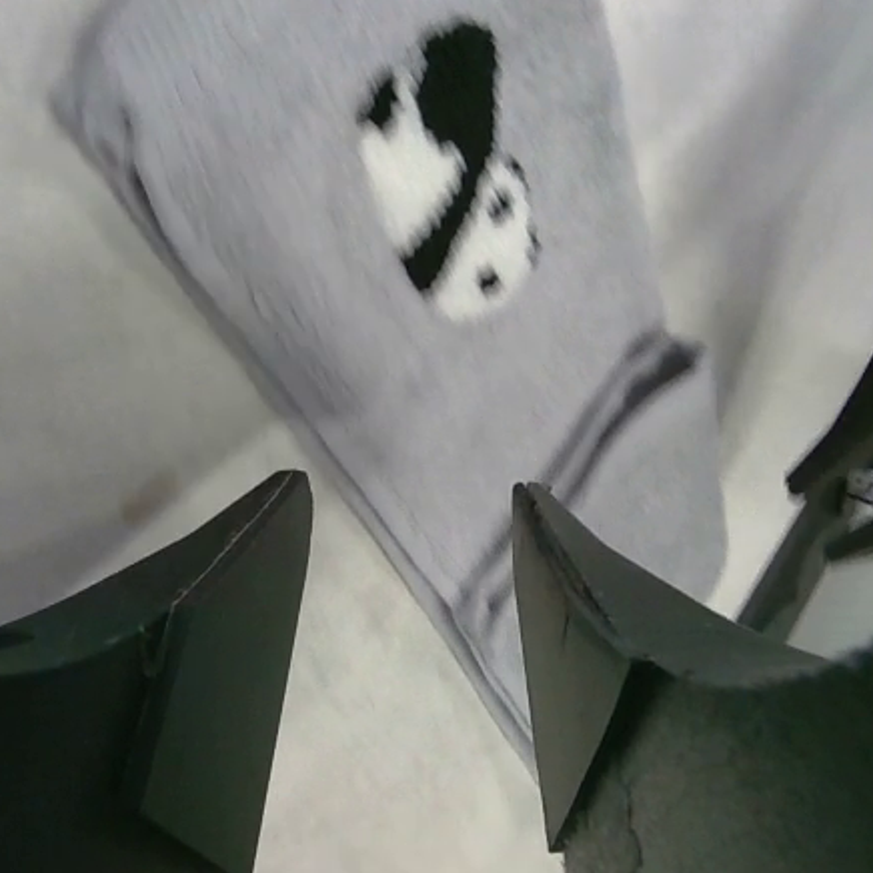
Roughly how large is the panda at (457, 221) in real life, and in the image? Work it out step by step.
Physical size ≈ 6.6 cm
Edges: (418, 60), (480, 317)
Apparent size = sqrt((480 - 418)^2 + (317 - 60)^2) = 264 px
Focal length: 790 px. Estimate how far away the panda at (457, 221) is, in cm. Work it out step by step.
Distance = focal length * physical size / apparent size = 790 * 6.6 / 264 = 19.8 cm
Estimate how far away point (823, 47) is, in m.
0.34
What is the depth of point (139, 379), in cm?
14.1
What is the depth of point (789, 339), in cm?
40.7
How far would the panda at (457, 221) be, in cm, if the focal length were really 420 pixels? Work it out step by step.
Distance = focal length * physical size / apparent size = 420 * 6.6 / 264 = 10.5 cm
